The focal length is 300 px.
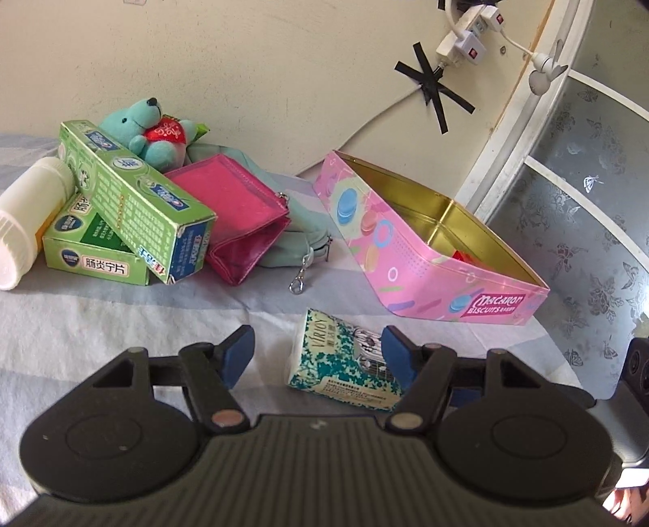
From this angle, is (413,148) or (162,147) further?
(413,148)

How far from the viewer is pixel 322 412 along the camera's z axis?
0.540ft

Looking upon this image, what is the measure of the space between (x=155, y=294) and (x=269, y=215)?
0.096 meters

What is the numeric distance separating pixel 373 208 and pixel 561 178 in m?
0.540

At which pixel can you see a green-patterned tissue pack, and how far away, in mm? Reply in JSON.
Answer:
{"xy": [345, 361], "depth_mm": 171}

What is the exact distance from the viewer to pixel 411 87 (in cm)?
46.7

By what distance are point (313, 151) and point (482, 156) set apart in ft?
1.453

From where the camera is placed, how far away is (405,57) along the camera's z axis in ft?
1.387

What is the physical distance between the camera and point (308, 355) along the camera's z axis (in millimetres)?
166

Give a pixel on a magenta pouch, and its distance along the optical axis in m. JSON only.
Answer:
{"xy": [243, 215], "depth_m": 0.204}

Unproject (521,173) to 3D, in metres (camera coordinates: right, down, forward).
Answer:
(0.499, -0.214, 0.596)

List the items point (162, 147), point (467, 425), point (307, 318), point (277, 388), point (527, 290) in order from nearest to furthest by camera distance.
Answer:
point (467, 425) < point (277, 388) < point (307, 318) < point (162, 147) < point (527, 290)

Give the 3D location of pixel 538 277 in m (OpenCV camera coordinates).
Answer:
(0.356, 0.026, 0.393)

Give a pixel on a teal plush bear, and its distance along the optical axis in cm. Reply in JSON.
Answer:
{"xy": [154, 129], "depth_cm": 24.2}

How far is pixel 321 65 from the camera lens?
0.394 m

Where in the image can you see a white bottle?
(29,215)

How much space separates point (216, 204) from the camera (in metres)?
0.206

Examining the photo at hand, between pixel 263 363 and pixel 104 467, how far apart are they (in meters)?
0.142

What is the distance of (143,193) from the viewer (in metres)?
0.148

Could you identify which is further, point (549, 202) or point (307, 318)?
point (549, 202)

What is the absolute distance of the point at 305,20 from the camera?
335 millimetres

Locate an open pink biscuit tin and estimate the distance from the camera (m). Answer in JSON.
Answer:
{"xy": [410, 243], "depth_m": 0.263}
